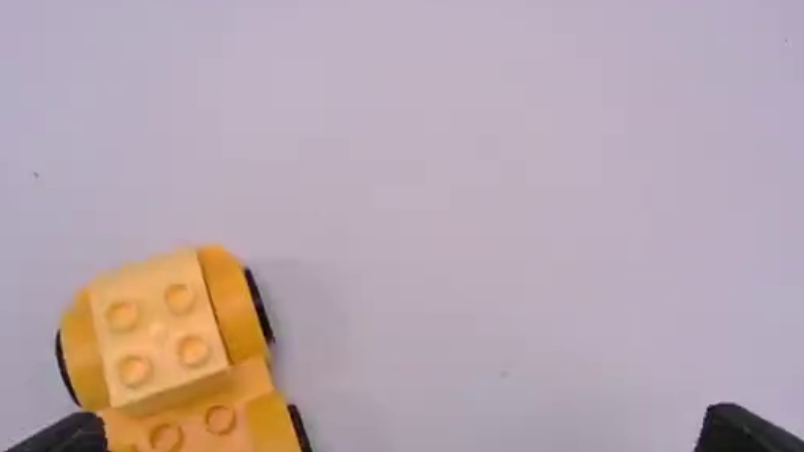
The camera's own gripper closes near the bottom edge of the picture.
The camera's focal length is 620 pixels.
does the tool need to go right to center on the yellow toy-brick car
Yes or no?
No
How far must the end effector move forward until its tips are level with the yellow toy-brick car? (in mm)
69
